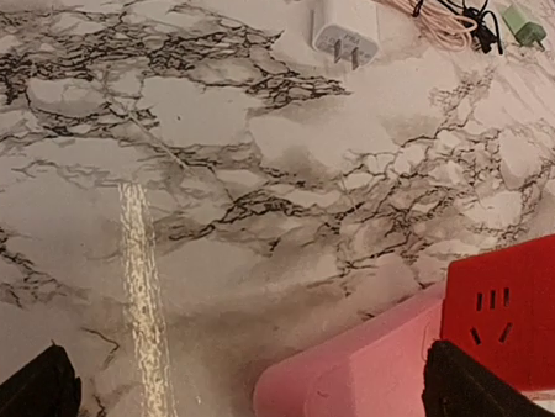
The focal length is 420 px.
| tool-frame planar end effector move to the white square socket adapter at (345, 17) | Right 61 mm, up 63 mm |
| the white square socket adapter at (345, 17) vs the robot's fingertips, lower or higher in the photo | Higher |
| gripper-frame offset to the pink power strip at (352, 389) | Right 34 mm, down 34 mm, forward 16 mm |
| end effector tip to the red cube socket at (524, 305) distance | 105 mm |
